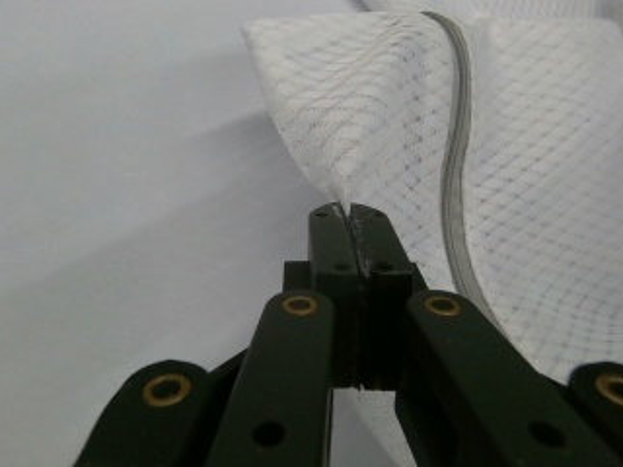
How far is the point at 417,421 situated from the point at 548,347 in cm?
11.9

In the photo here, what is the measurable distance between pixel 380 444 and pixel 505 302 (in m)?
0.082

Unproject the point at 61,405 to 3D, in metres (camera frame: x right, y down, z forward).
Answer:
(-0.067, 0.046, 0.111)

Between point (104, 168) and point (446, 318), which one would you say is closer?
point (446, 318)

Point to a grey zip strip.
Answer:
(454, 183)

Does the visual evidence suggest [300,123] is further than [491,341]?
Yes

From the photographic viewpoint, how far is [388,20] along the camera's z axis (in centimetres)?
16.2

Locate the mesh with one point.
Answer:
(549, 195)

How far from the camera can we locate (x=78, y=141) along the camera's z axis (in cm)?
14.2

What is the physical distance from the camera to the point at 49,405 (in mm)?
111

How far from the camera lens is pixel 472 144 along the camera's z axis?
179mm

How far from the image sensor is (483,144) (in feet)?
0.595

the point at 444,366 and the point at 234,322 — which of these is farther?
the point at 234,322

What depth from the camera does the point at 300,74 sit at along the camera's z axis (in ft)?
0.440

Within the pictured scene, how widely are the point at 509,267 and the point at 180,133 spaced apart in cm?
14.0

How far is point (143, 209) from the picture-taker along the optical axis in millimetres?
139

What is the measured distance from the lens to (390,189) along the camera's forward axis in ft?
0.498

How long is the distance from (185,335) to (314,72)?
0.092 m

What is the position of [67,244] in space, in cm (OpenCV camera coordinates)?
(-7.6, 0.3, 12.8)
